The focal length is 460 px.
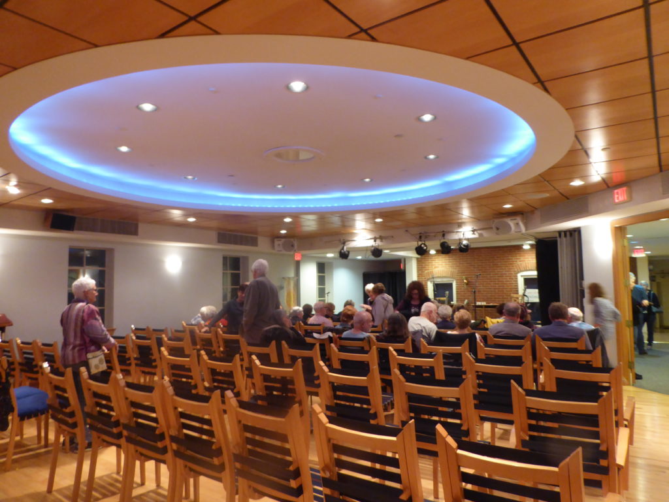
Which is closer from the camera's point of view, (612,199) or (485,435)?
(485,435)

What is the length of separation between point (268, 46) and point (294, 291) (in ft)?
40.5

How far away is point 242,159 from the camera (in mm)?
6145

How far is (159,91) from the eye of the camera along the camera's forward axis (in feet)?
13.2

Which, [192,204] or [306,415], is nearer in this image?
[306,415]

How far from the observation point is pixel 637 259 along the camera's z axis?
1291 cm

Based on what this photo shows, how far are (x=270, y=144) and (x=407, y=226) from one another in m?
6.29

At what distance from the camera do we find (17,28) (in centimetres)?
252

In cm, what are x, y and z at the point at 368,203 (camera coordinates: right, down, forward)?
(65, -91, 892)

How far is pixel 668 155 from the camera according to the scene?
511 centimetres

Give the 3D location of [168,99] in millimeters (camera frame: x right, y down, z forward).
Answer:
(-1496, -1366, 4172)

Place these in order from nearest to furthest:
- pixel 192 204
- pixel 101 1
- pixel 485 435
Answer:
pixel 101 1 < pixel 485 435 < pixel 192 204

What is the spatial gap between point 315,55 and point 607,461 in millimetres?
2739

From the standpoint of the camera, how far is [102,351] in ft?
14.2

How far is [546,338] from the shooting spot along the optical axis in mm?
4852

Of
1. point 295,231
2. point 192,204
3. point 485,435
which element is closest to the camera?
point 485,435

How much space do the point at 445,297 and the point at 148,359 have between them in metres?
11.0

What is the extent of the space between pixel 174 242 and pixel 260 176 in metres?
4.44

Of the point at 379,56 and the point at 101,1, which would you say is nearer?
the point at 101,1

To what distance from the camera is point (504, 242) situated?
13.5 meters

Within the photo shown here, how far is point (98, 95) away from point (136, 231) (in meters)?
6.08

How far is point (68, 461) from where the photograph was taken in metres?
3.89

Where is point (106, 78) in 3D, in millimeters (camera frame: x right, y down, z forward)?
(-1691, -1278, 3430)
